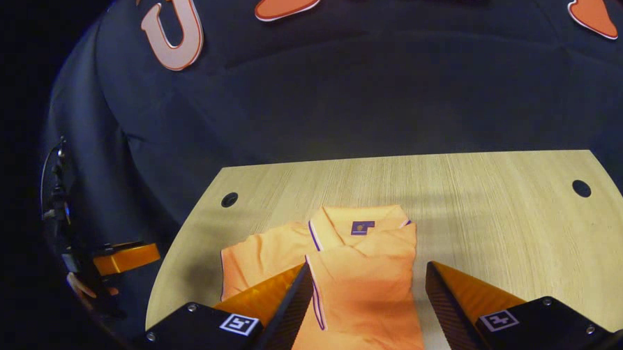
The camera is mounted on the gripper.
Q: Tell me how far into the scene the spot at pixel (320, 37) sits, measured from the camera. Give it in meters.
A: 0.295 meters
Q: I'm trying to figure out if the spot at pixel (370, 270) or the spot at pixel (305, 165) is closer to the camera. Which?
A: the spot at pixel (370, 270)
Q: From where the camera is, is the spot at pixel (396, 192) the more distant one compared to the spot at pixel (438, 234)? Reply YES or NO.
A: YES
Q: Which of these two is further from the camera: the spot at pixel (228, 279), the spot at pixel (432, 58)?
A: the spot at pixel (228, 279)
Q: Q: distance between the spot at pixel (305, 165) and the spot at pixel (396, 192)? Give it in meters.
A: 0.256 meters
